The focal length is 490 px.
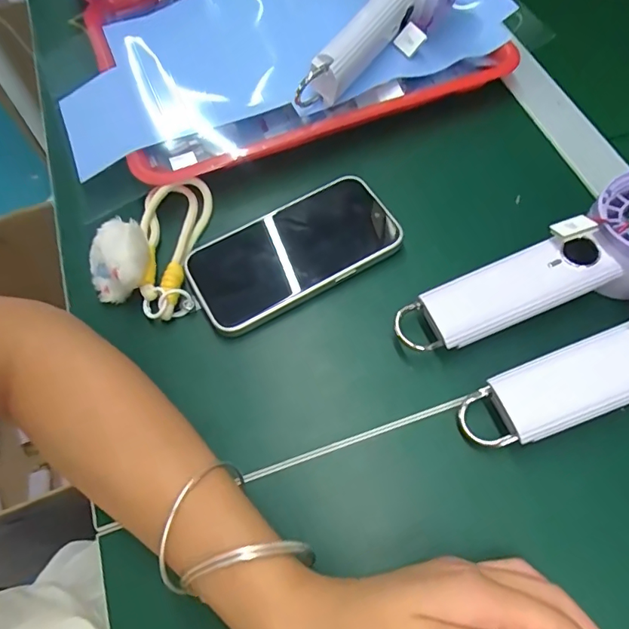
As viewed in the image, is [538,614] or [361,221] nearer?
[538,614]

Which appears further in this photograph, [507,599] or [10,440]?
[10,440]

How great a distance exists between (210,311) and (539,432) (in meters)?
0.21

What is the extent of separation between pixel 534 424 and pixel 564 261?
0.10 metres

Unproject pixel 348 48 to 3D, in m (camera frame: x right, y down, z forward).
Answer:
(0.025, -0.201, 0.369)

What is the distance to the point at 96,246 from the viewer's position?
12.52 inches

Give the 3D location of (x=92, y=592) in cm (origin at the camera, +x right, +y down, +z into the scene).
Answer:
(-17.8, 22.2, 39.1)

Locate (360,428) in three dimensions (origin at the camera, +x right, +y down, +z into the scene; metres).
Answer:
(0.028, 0.069, 0.301)

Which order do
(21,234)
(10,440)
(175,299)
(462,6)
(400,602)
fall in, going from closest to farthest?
(400,602) < (175,299) < (462,6) < (21,234) < (10,440)

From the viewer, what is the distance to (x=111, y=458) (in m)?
0.23

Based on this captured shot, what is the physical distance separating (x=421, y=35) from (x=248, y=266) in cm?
24.7

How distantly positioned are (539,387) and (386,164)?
197 millimetres

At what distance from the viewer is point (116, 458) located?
0.769 feet

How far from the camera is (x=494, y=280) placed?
30.9 centimetres

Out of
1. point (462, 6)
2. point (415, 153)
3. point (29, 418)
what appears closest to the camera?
point (29, 418)

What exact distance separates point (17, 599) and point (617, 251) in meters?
0.48

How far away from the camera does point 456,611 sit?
19.7cm

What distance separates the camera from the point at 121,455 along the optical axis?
23.5 cm

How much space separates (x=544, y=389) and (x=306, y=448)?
0.14 meters

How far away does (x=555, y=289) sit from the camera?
30.5 centimetres

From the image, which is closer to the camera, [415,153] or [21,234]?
[415,153]

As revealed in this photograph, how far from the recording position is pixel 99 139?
48.1 centimetres

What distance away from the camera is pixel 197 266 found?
0.34 metres
